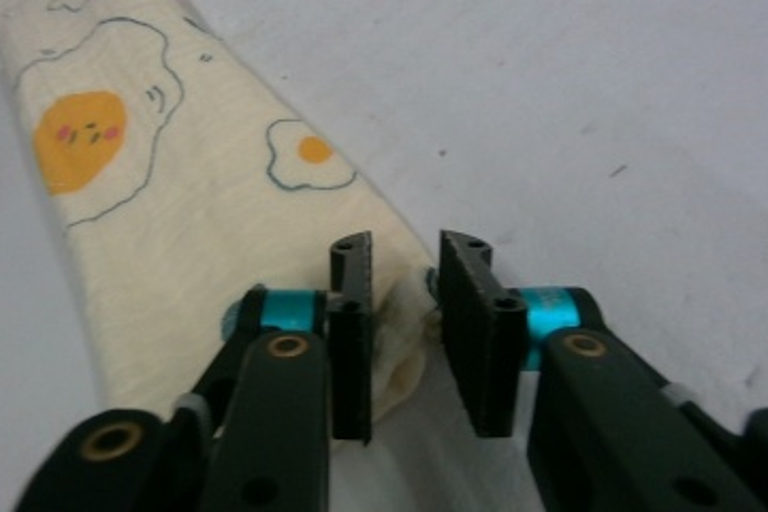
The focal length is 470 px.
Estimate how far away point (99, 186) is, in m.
0.142
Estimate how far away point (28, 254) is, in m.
0.154
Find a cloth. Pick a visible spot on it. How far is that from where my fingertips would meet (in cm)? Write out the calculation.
Where the fingertips would meet: pixel (394, 282), depth ≈ 11.2 cm
Cloth: pixel (210, 197), depth ≈ 12.5 cm
Forward = object depth - fingertip depth = 12.5 - 11.2 = 1.3 cm
Right of the fingertips ≈ -4.9 cm
Down from the fingertips ≈ -2.2 cm
Distance = √(forward² + right² + down²) = √(1.3² + (-4.9)² + (-2.2)²) = 5.5 cm
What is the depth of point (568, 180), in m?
0.114
